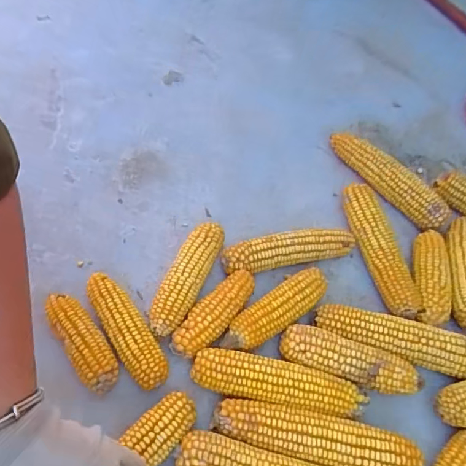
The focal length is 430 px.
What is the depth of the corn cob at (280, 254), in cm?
55.4
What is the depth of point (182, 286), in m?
0.501
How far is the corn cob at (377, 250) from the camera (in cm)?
55.8
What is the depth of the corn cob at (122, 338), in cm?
48.5
